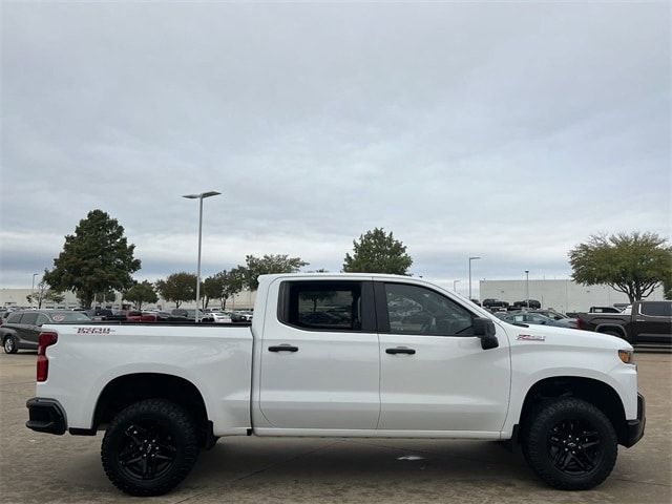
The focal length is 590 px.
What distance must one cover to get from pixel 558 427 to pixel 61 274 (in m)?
52.5

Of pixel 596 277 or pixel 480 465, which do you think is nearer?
pixel 480 465

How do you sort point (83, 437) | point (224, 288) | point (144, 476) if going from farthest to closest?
point (224, 288), point (83, 437), point (144, 476)

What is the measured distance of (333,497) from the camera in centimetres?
517

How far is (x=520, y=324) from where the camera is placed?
5.74 m

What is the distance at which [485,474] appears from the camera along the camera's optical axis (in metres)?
5.91

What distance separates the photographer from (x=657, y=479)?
18.7ft

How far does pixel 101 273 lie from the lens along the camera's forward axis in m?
50.2

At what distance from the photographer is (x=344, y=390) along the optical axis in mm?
5219

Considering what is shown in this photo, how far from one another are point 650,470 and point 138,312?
30995 millimetres

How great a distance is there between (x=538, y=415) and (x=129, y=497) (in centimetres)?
369

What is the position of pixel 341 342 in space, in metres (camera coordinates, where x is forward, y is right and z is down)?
(5.29, 0.05, 0.81)

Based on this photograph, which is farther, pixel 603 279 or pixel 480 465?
pixel 603 279

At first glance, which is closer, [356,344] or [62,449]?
[356,344]

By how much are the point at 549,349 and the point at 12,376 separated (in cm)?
1243

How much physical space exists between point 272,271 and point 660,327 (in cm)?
3935

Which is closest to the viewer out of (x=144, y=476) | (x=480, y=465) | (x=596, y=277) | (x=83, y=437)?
(x=144, y=476)

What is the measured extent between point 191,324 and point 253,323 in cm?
58

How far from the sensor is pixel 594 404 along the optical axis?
18.6 ft

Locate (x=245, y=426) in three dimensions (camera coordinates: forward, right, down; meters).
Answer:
(5.22, -0.80, 1.54)

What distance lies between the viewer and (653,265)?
42438 millimetres

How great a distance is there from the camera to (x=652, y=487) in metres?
5.44

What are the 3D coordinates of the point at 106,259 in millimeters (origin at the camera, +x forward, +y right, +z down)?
(51469, -19895, 683)
